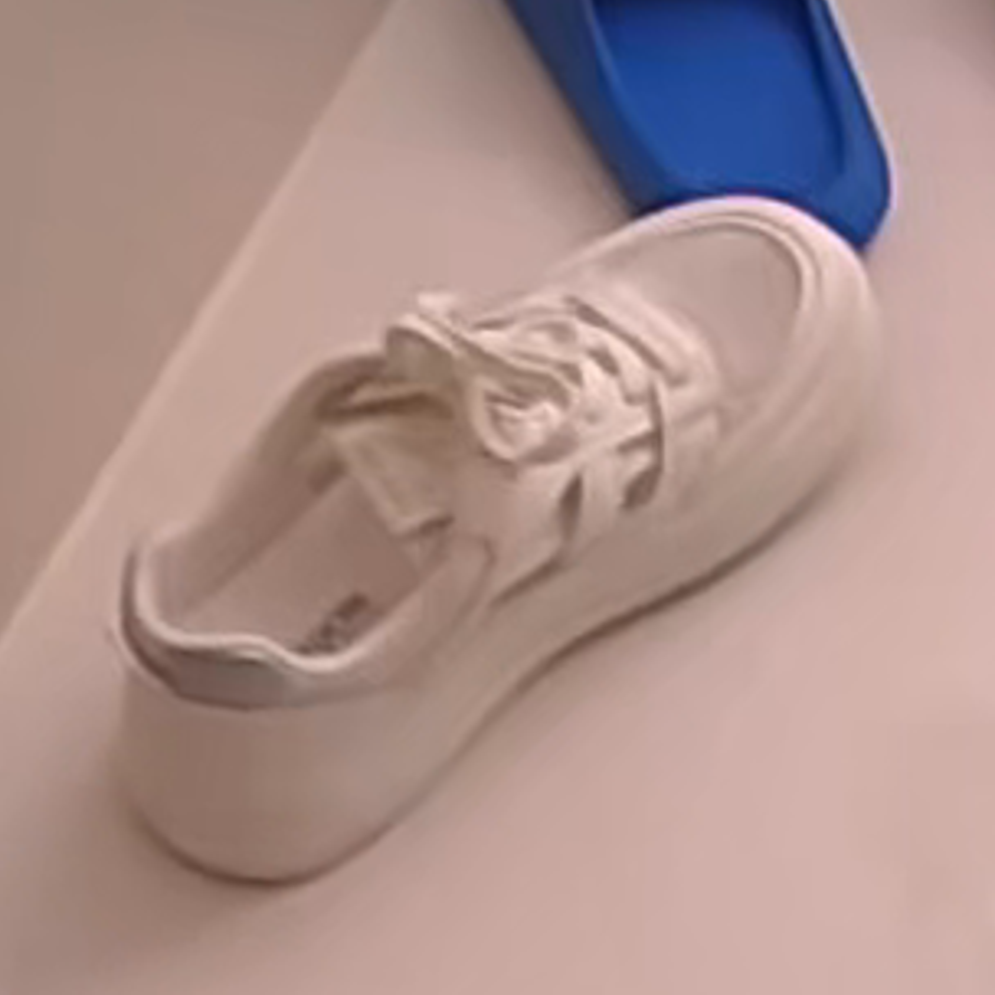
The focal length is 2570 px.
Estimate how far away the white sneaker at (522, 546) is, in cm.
72.1
